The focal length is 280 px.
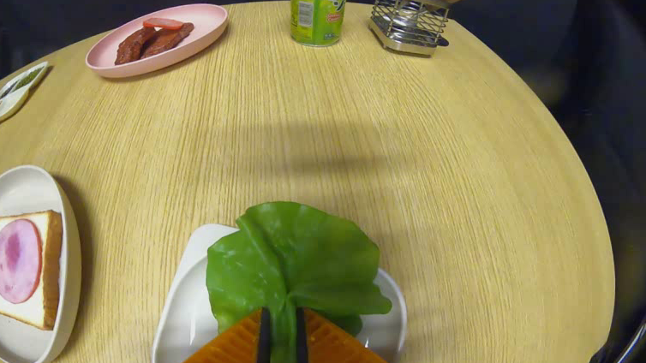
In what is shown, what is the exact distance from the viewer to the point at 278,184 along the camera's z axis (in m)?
0.202

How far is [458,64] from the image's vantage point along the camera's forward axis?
31.8cm

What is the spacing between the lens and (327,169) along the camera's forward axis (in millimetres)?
213

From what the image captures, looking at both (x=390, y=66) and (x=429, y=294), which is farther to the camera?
(x=390, y=66)

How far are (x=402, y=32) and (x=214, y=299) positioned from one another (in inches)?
13.86

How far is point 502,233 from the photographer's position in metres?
0.199

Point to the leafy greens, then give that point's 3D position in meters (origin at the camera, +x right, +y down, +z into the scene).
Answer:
(293, 262), at (-0.015, 0.050, 0.144)

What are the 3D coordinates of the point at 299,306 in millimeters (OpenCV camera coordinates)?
(-11, 74, 132)

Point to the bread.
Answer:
(23, 269)

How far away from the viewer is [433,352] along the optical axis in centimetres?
14.4

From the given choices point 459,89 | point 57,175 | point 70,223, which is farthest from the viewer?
point 459,89

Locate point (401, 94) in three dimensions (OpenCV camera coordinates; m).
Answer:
(0.082, -0.102, 0.269)

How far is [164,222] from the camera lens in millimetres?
176

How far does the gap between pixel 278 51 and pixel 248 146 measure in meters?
0.163

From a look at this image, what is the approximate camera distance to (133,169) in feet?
0.646

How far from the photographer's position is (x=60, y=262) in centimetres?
12.7

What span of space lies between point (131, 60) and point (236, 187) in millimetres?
243

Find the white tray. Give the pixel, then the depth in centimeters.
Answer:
(183, 308), 14.3 centimeters

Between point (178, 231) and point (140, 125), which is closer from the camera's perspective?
point (178, 231)

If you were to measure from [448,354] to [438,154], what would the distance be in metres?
0.183
